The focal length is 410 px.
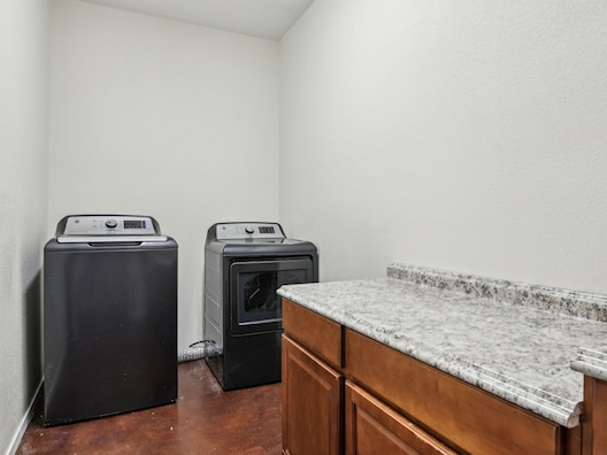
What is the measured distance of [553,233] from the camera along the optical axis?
1.23 metres

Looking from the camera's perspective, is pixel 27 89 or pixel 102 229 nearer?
pixel 27 89

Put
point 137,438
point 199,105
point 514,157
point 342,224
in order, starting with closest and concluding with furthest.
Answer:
point 514,157 → point 137,438 → point 342,224 → point 199,105

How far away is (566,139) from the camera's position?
1189 mm

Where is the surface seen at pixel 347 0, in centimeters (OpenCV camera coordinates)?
(27, -136, 241)

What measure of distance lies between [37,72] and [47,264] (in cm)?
118

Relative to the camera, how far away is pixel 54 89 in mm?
2916

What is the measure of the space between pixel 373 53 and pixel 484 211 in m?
1.14

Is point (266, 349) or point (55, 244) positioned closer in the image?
point (55, 244)

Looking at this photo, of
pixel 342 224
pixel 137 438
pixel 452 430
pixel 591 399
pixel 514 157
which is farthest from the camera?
pixel 342 224

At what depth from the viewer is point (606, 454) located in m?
0.57

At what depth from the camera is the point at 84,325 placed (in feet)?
7.61

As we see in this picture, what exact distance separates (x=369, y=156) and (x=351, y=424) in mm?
1389

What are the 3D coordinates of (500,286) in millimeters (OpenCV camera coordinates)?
(690, 207, 1391)

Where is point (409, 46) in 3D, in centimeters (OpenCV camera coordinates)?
(50, -85, 187)

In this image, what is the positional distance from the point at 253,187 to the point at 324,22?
140cm

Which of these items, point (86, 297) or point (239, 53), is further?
point (239, 53)

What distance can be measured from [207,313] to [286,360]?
5.23 ft

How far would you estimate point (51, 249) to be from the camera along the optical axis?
2.24 metres

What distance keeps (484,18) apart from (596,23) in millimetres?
447

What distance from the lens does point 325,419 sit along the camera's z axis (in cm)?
138

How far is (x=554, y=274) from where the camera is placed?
1.24 meters

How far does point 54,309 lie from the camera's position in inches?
89.0
